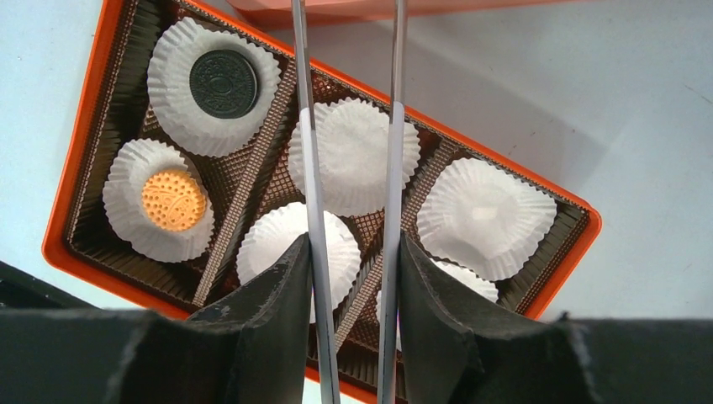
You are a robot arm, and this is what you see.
(1) Would the black cookie at (224,79) sit on the right once the photo is rotated through 180 degrees? Return JSON.
Solution: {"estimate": "yes"}
(2) Which way should the orange box at (60,257) slide to get closer to the centre of the photo, right or left? Return JSON.
Solution: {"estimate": "right"}
(3) Which direction, left or right, would you tug the black cookie at (224,79) to get it nearer the middle of the image? Return JSON.
Solution: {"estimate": "right"}
